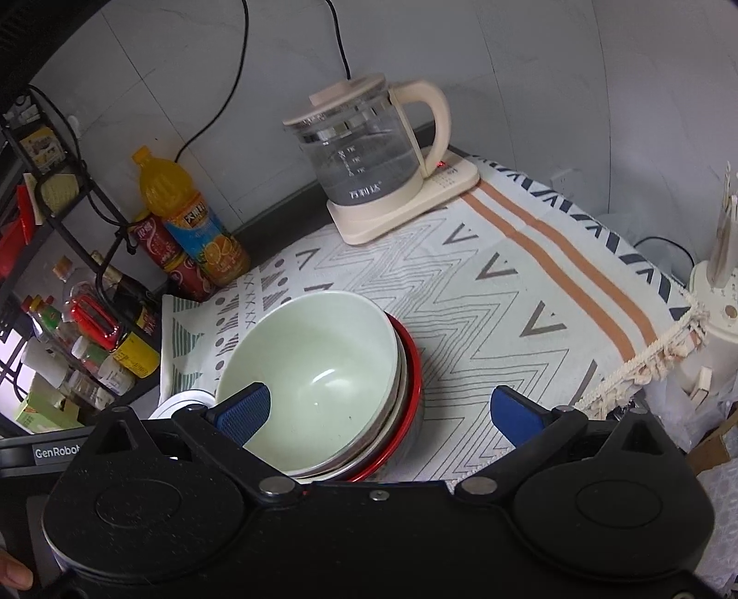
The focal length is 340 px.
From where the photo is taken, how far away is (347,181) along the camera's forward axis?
42.4 centimetres

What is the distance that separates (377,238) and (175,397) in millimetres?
344

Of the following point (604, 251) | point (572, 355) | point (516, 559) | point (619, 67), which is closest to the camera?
point (516, 559)

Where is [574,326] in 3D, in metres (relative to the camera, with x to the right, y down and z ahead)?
(0.182, 0.021, 0.284)

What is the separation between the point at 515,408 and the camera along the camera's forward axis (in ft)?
0.352

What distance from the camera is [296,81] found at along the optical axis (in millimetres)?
468

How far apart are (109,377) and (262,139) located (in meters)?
0.490

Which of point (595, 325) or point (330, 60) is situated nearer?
point (595, 325)

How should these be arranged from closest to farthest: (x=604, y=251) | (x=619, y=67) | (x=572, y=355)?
1. (x=572, y=355)
2. (x=604, y=251)
3. (x=619, y=67)

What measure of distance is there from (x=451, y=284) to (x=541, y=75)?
0.611m

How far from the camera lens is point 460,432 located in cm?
26.9

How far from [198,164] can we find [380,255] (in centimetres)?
35.9

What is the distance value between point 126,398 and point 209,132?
48.2 cm

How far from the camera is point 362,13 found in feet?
1.375

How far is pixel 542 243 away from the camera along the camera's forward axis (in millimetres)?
354

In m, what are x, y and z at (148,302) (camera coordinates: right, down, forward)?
(-0.393, -0.003, 0.491)

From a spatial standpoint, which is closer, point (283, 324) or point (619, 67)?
point (283, 324)

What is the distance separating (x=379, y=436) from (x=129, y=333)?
43.3cm

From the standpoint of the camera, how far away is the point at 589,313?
28.5 cm

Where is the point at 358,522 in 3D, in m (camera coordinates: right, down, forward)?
(-0.003, 0.036, 0.048)

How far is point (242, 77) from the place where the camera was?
43.0 centimetres

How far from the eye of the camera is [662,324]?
9.73 inches

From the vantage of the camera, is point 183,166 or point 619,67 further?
point 619,67
